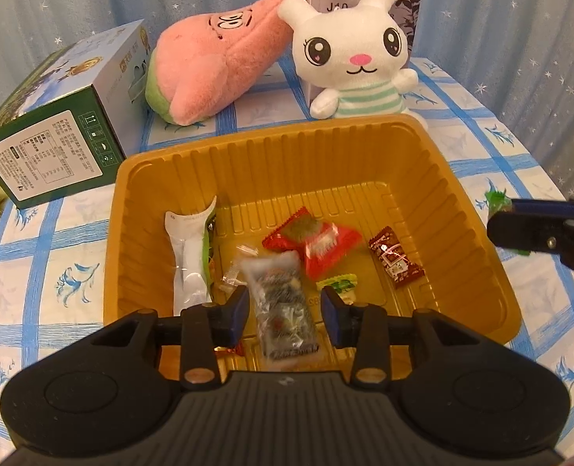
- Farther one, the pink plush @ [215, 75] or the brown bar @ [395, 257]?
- The pink plush
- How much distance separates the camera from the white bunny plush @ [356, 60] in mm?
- 233 mm
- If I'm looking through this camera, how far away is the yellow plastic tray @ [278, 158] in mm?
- 247 mm
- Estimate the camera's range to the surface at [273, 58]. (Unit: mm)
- 312 mm
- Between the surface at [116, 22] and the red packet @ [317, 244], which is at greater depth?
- The surface at [116, 22]
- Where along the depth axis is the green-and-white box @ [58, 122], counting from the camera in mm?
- 212 mm
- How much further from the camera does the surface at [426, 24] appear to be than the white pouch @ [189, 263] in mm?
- 221 mm
